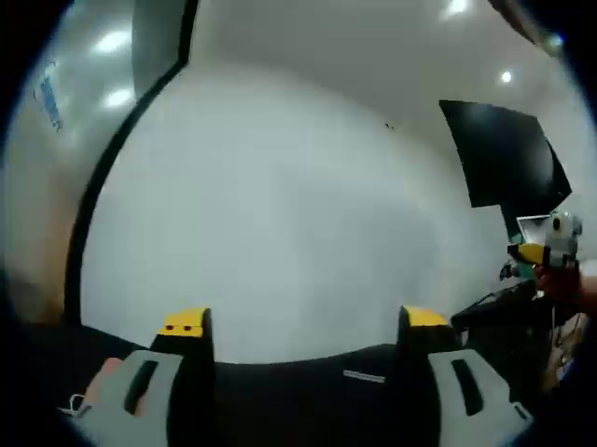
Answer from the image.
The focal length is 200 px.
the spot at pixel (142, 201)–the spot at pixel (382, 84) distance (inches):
71.0
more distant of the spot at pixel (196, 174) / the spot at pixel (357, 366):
spot at pixel (196, 174)
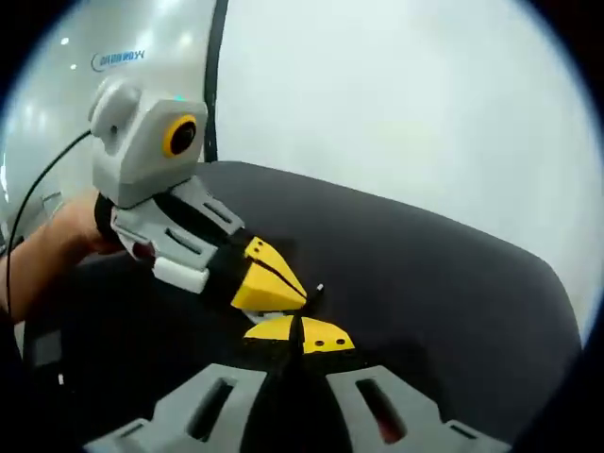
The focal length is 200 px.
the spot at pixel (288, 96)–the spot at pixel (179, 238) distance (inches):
21.2
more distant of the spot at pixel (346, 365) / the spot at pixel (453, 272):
spot at pixel (453, 272)
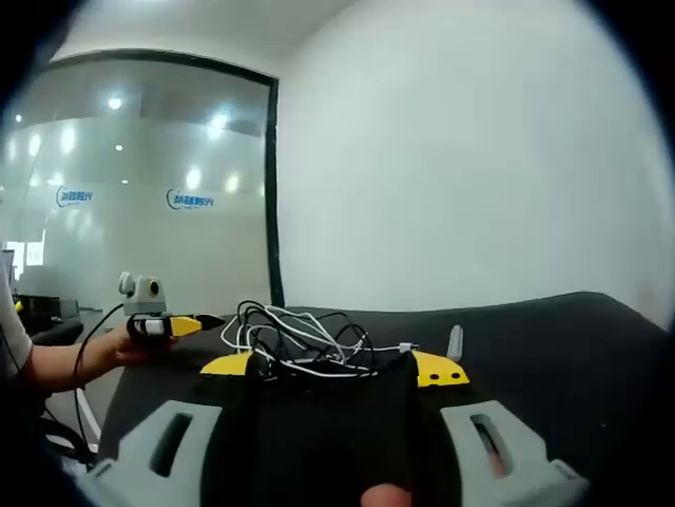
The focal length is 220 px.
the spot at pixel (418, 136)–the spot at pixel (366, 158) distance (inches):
8.2
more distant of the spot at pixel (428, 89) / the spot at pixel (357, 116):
spot at pixel (357, 116)
